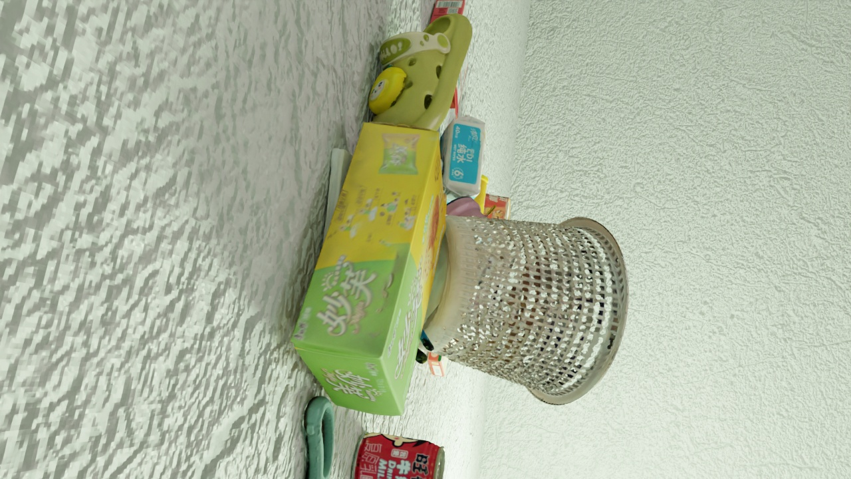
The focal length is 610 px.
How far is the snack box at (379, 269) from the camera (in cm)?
53.1
